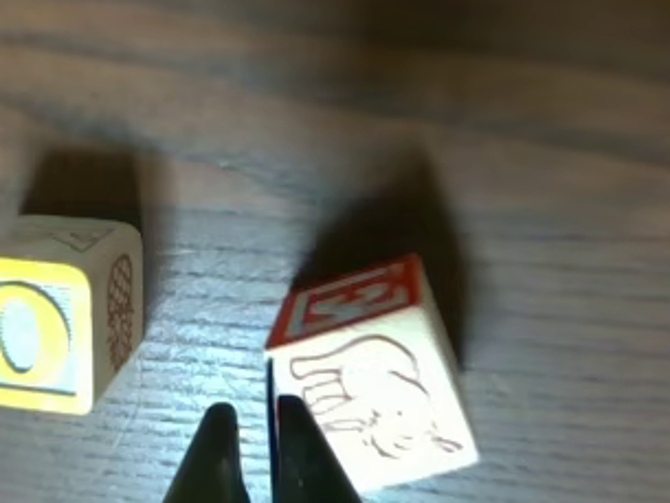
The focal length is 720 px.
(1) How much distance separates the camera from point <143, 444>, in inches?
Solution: It's roughly 6.5 inches from the lens.
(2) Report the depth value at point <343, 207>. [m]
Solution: It's about 0.147 metres away.
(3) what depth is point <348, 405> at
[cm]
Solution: It's 12.5 centimetres away.
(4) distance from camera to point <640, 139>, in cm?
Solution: 14.0 centimetres.
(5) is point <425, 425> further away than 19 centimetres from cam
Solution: No
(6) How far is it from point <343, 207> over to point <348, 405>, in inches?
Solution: I get 1.6 inches.
